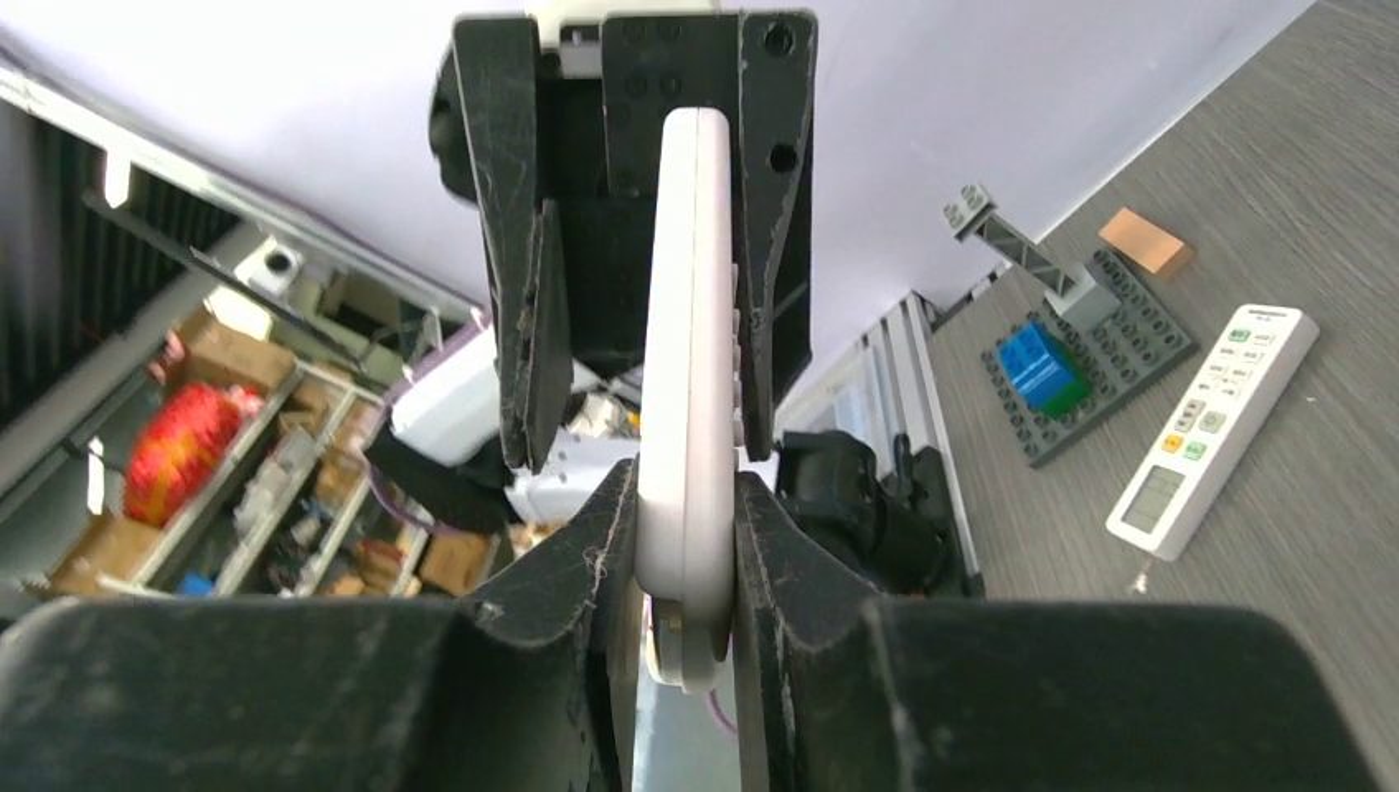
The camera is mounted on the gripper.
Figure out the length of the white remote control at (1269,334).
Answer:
~14.8 centimeters
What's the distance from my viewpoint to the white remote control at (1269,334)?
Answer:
~37.6 centimeters
